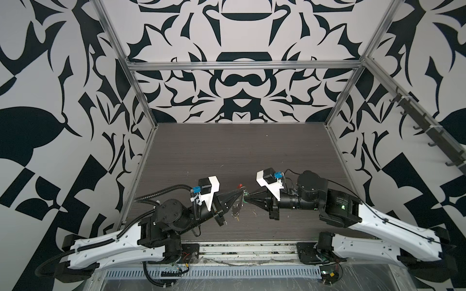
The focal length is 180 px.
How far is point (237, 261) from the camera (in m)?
0.74
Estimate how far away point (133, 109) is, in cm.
103.7
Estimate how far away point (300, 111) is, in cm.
119.8
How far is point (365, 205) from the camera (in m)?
0.46
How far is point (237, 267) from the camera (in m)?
0.72
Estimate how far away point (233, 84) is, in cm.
106.0
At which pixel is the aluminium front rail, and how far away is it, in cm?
(225, 252), 75.9 cm
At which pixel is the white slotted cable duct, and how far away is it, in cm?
(301, 271), 71.6 cm
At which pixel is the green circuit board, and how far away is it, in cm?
(329, 274), 71.1 cm
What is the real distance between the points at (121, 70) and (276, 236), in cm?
110.1
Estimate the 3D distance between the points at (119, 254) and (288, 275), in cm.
60.1
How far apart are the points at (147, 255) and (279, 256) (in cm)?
49.8
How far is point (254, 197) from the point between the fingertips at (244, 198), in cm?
3.7
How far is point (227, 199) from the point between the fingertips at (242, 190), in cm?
5.6
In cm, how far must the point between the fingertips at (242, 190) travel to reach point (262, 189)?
5.8
